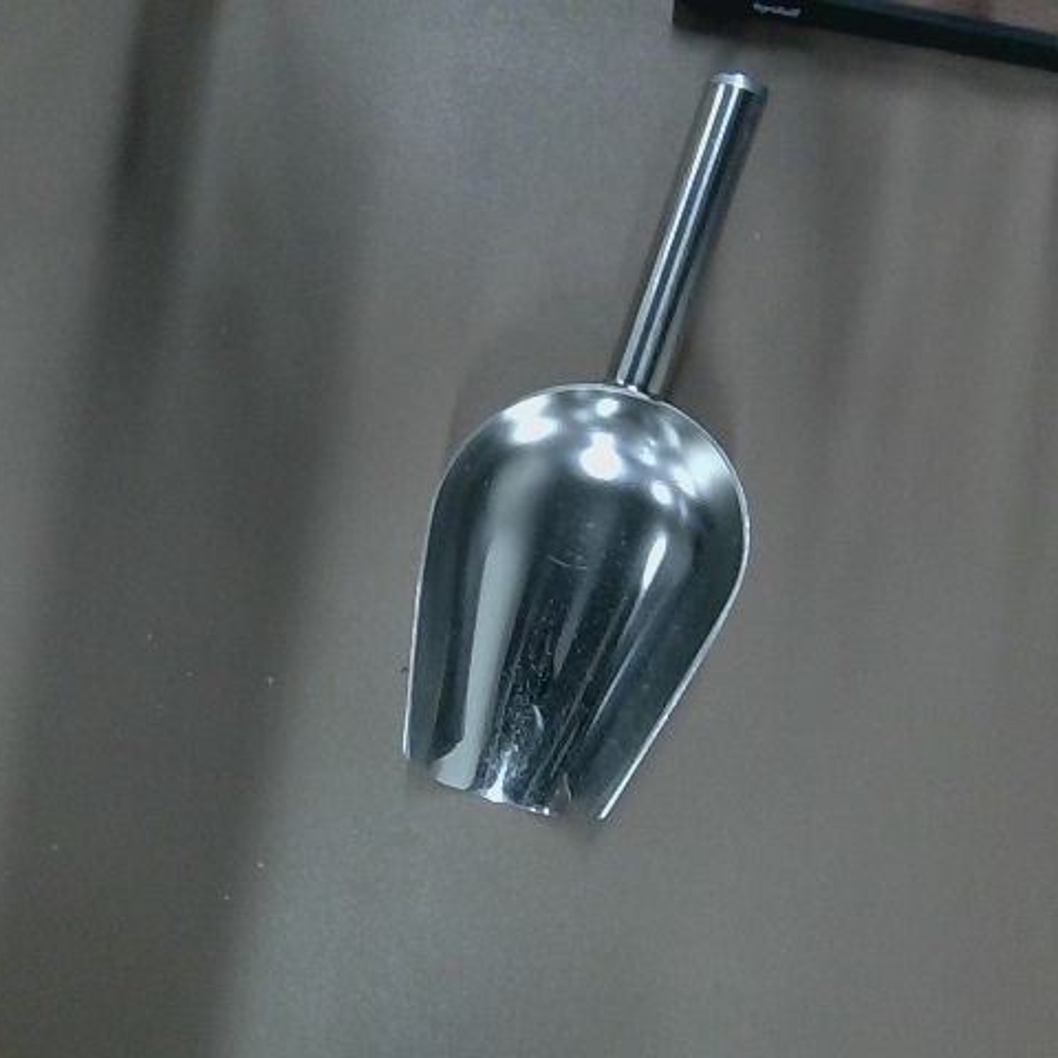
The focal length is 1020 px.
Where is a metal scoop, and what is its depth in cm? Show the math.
Location: (576, 618)
Edges: (485, 797), (764, 99)
Size in pixels = √((764 - 485)² + (797 - 99)²) = 752 px
Physical size ≈ 23.2 cm
Depth = focal length × physical size / size in pixels = 1020 × 23.2 / 752 = 31.5 cm
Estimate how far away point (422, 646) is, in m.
0.323
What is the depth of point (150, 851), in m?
0.348
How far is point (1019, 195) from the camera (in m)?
0.349
